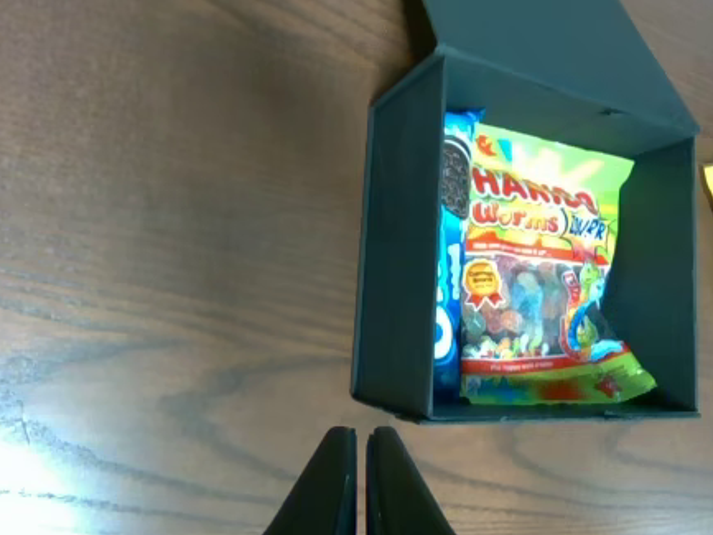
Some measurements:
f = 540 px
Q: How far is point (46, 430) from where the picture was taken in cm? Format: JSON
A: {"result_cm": 25.3}
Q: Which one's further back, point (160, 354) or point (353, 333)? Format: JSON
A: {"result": "point (353, 333)"}
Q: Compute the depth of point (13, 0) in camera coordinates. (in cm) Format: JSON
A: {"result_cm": 26.1}
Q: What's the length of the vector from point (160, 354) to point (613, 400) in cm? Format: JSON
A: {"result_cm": 27.5}
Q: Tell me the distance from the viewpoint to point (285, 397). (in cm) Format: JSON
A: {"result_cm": 30.1}
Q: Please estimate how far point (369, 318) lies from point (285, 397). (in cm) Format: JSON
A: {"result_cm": 6.5}
